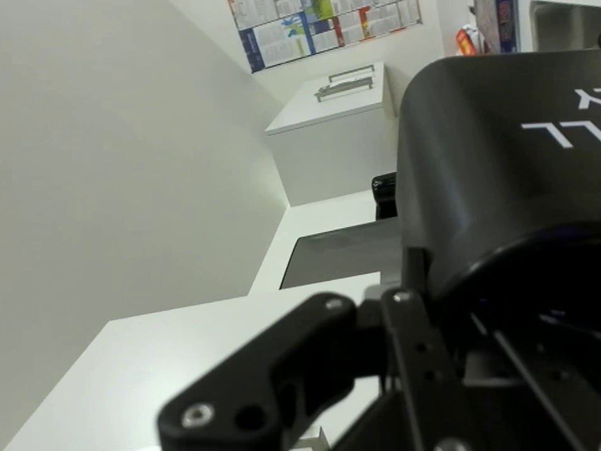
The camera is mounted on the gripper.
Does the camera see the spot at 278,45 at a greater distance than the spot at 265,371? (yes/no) Yes.
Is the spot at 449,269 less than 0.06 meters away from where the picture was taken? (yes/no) No.
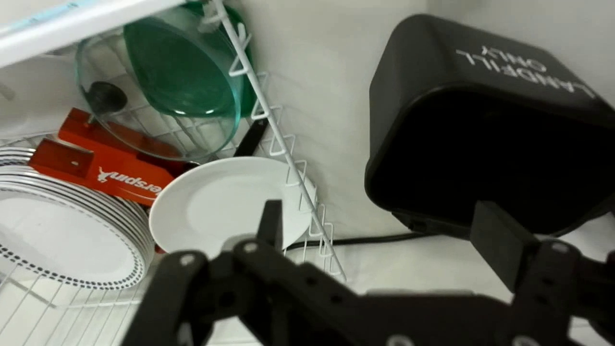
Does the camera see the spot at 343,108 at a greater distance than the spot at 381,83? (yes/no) Yes.
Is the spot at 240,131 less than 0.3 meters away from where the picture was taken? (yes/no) No.
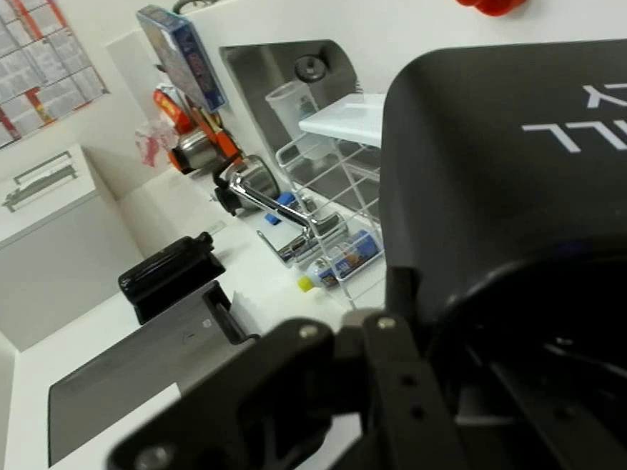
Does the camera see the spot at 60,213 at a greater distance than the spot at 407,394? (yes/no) Yes.
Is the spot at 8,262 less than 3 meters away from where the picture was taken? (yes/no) Yes.
